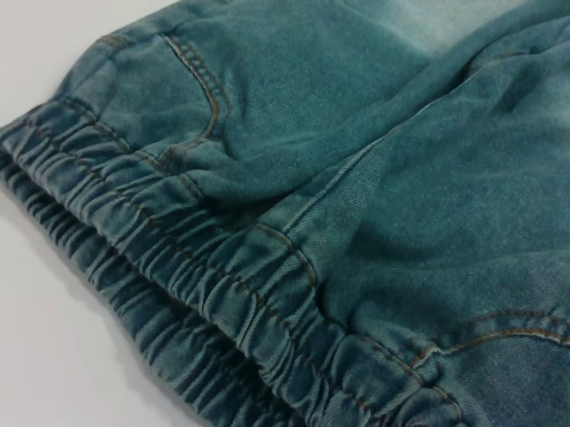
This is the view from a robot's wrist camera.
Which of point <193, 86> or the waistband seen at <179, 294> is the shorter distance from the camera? The waistband seen at <179, 294>
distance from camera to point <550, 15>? Roughly 34.7 centimetres
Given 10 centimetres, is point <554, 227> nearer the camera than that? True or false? False
